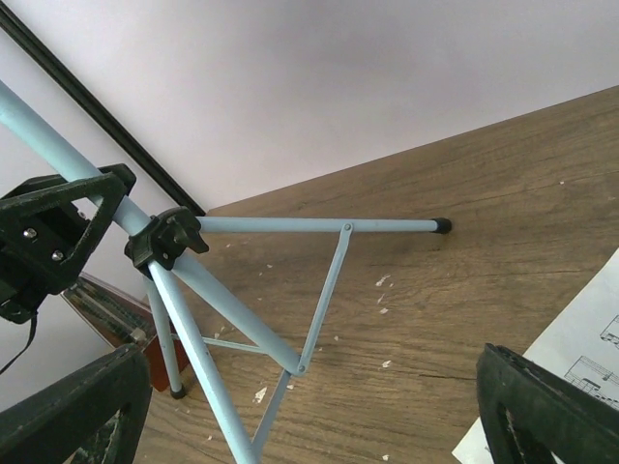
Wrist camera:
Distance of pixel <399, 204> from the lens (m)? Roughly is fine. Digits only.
0.55
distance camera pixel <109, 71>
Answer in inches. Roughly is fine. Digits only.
31
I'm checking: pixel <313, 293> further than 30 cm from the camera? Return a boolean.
true
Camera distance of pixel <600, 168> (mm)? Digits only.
394
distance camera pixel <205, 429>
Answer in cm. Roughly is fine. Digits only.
45
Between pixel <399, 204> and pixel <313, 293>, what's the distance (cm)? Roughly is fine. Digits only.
18
